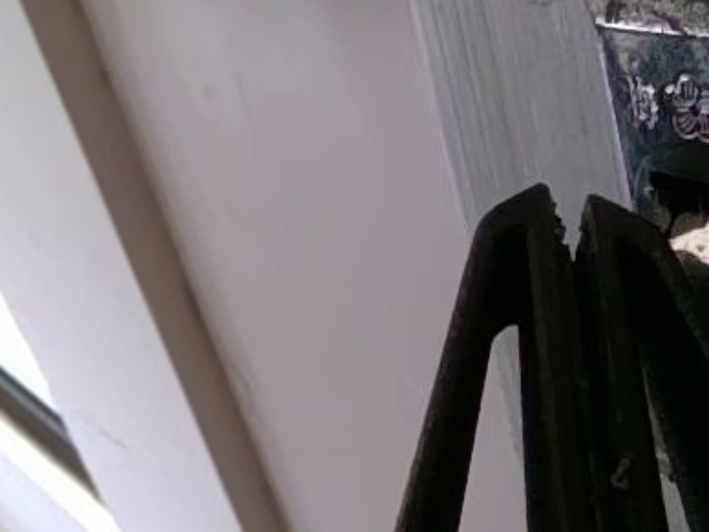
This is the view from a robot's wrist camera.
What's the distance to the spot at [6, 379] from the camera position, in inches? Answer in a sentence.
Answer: The spot at [6, 379] has a depth from the camera of 73.1 in.
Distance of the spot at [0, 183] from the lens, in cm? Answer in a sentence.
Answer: The range from the camera to the spot at [0, 183] is 105.0 cm.
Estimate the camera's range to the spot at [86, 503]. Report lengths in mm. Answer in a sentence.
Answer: The camera is separated from the spot at [86, 503] by 1599 mm.
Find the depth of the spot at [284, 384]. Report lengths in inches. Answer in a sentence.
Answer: The z-distance from the camera to the spot at [284, 384] is 34.1 in.
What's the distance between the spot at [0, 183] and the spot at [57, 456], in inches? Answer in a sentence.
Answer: distance from the spot at [0, 183] to the spot at [57, 456] is roughly 29.3 in
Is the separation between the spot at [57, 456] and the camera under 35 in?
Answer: no
